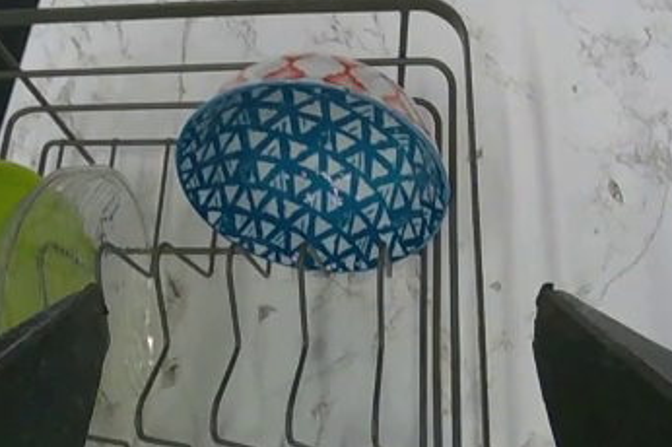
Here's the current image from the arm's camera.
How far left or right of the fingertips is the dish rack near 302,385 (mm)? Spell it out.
left: ten millimetres
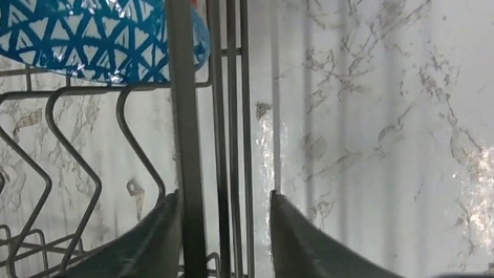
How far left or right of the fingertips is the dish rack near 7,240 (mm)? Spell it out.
left: one hundred sixty-three millimetres
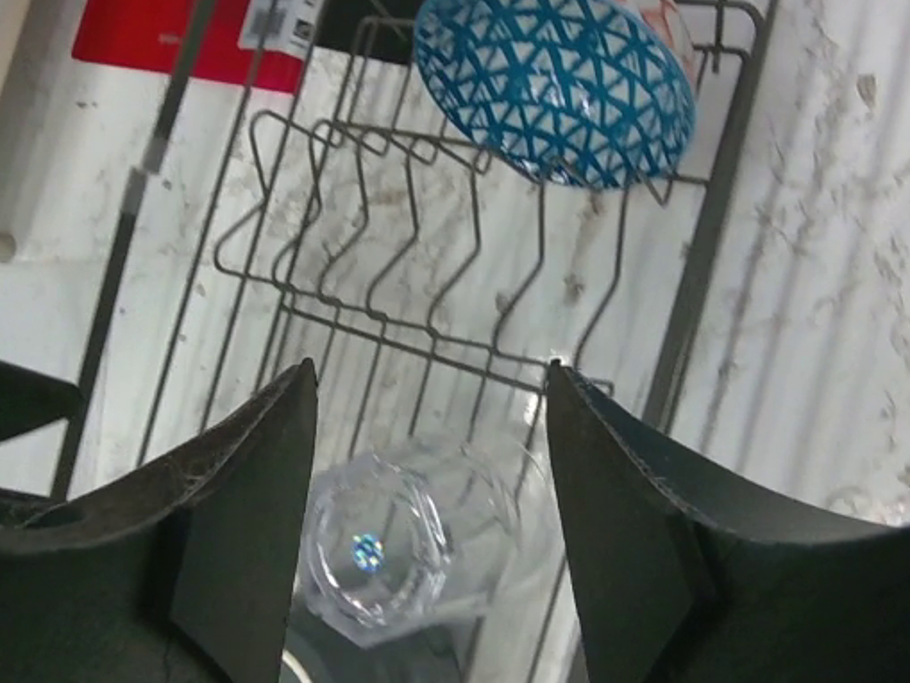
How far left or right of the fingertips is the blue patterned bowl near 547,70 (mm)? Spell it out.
right: fifty-three millimetres
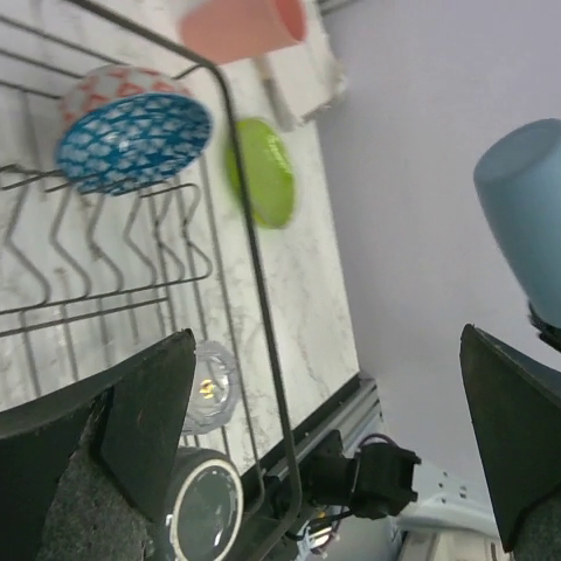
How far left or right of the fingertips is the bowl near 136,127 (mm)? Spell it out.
left: one hundred thirty-six millimetres
